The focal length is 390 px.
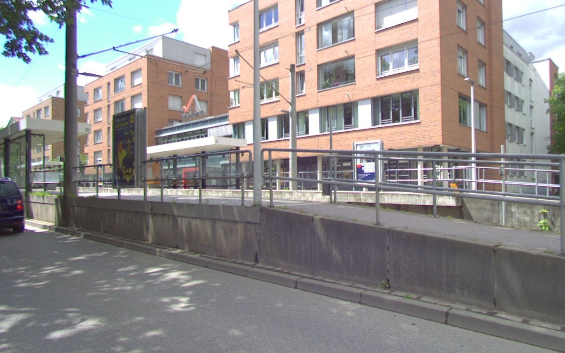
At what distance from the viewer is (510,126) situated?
34.2 meters

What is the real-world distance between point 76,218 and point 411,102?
1746 centimetres

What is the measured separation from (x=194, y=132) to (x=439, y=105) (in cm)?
2502

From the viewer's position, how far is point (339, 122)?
2597 centimetres

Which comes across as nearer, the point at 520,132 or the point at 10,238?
the point at 10,238

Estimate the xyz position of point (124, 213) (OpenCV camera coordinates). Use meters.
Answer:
(-3.77, 0.86, 9.73)

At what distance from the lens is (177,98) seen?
4668cm

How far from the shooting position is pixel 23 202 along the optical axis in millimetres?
10895

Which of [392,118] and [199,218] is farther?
[392,118]

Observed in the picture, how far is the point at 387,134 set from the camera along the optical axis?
22.7m

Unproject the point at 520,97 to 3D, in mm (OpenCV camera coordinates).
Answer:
(22971, -7449, 36508)

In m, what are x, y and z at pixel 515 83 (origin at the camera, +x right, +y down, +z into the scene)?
(21.98, -8.48, 35.59)

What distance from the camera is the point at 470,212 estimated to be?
12.1 meters

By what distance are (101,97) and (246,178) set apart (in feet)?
175

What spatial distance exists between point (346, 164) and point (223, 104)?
2875 cm

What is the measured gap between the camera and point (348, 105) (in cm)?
2549

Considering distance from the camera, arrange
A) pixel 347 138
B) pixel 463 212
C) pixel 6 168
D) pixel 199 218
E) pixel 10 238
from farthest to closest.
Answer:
1. pixel 347 138
2. pixel 6 168
3. pixel 463 212
4. pixel 10 238
5. pixel 199 218

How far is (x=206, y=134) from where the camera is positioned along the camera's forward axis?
38.5m

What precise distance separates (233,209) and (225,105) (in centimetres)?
4600

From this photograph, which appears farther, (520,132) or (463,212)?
(520,132)

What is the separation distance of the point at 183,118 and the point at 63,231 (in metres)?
30.1

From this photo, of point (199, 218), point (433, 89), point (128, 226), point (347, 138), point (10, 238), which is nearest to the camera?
point (199, 218)

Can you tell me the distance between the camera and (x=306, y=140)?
27306 mm
